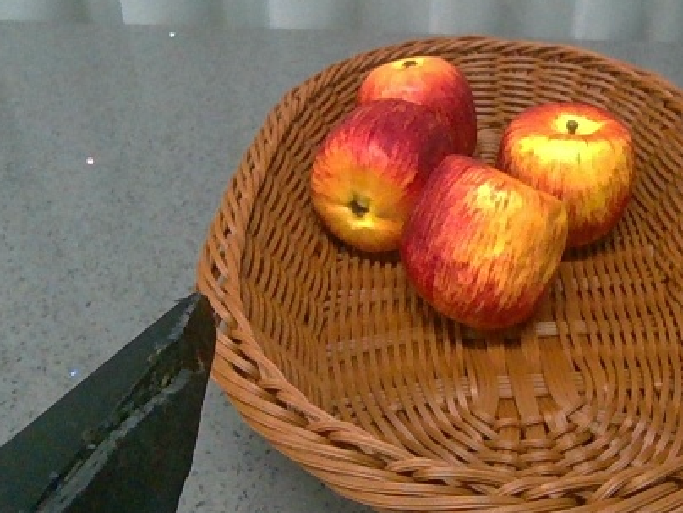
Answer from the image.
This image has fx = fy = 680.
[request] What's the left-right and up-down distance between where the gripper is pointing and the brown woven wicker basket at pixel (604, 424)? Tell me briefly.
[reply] Just 5.8 centimetres right and 13.9 centimetres down.
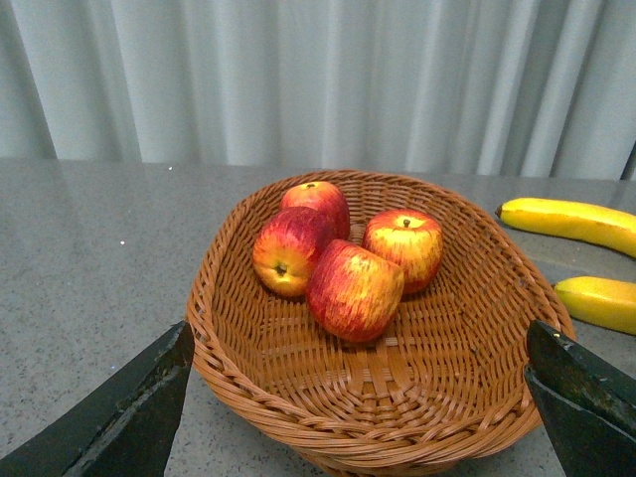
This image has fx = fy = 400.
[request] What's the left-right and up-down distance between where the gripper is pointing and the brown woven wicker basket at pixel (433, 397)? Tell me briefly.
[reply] Just 6.5 centimetres right and 13.9 centimetres down.
